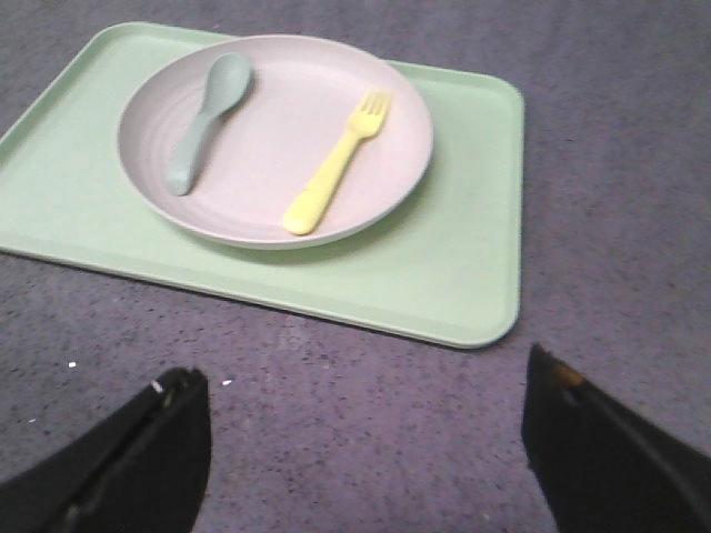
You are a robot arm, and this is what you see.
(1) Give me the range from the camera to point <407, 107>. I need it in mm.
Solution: 438
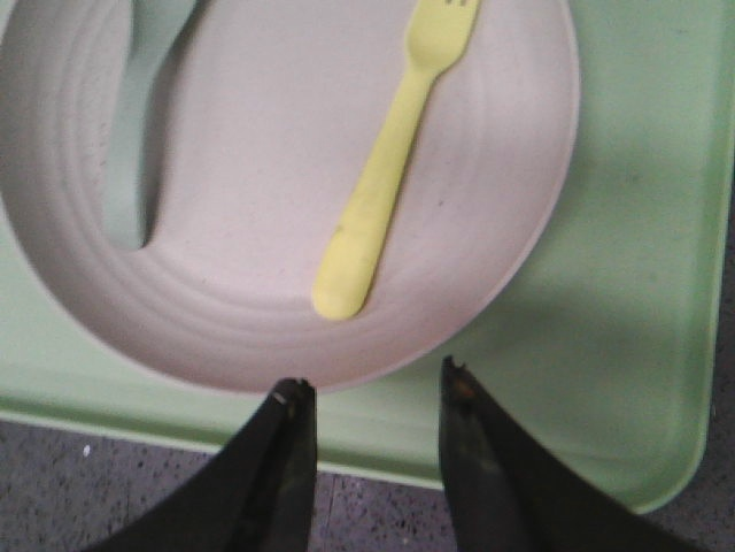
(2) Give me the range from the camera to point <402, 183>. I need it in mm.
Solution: 239
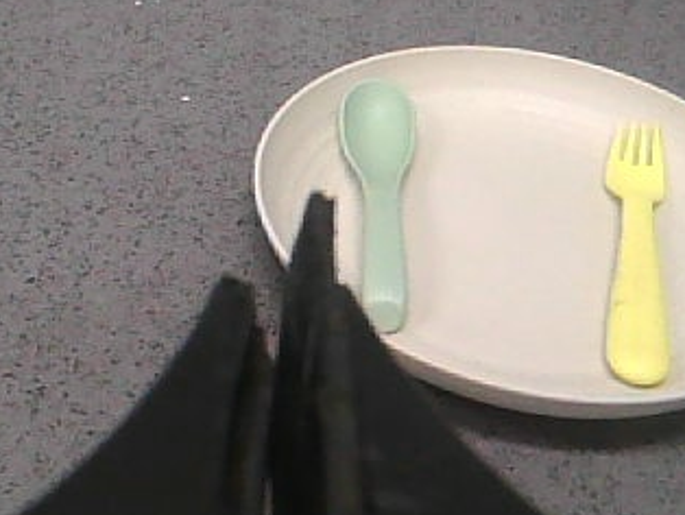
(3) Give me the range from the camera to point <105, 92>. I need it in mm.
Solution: 519
